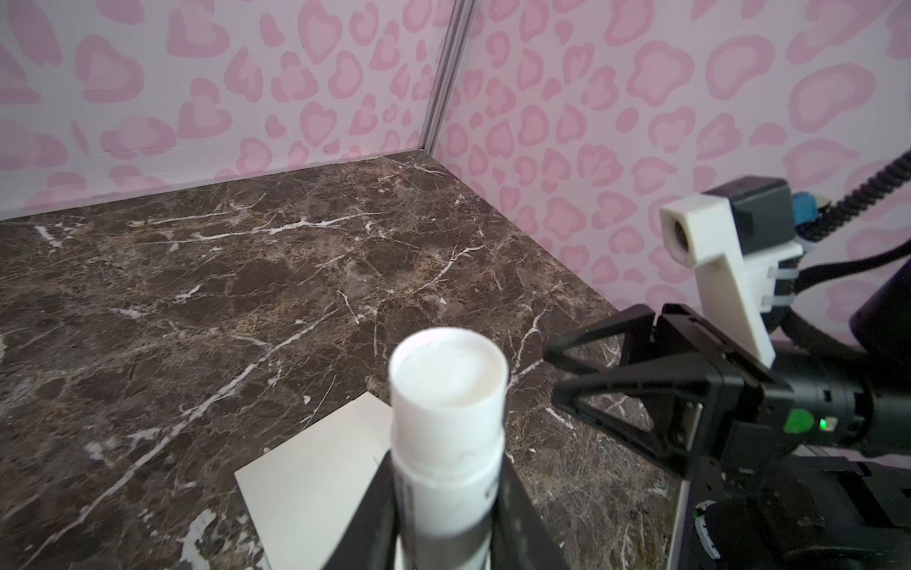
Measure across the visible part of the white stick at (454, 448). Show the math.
Physical size: about 2.3 cm
Opposite edges: (390, 448), (504, 448)
Size in the image = 504 - 390 = 114 px
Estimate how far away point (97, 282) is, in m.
0.326
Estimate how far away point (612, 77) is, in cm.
53.8
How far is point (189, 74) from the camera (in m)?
0.405
